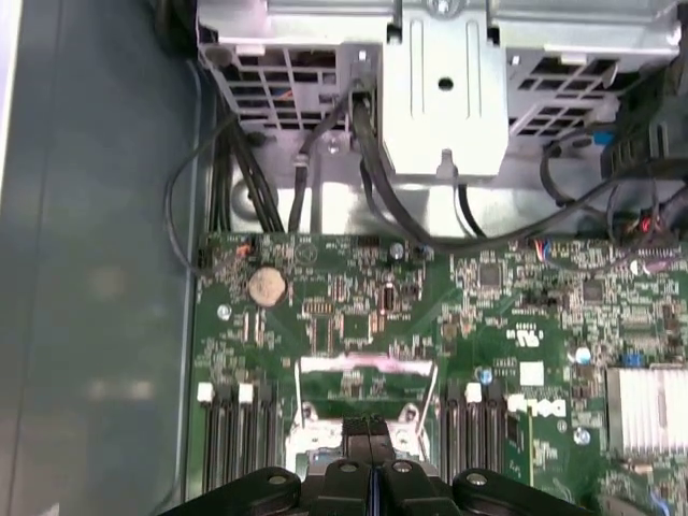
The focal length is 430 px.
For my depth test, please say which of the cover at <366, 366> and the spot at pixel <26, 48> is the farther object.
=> The farther one is the cover at <366, 366>.
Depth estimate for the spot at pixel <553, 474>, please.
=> Roughly 22.6 cm.
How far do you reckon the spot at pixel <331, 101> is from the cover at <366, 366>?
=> I'd say 14.0 cm.
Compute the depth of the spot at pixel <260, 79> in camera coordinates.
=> The camera is 19.6 cm from the spot at pixel <260, 79>.
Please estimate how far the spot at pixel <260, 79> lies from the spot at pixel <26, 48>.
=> I'd say 9.9 cm.
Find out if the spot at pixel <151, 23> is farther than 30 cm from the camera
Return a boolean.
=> false
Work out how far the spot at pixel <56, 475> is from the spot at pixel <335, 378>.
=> 13.3 cm or so.
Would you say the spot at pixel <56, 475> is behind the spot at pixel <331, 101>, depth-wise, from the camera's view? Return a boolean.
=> false
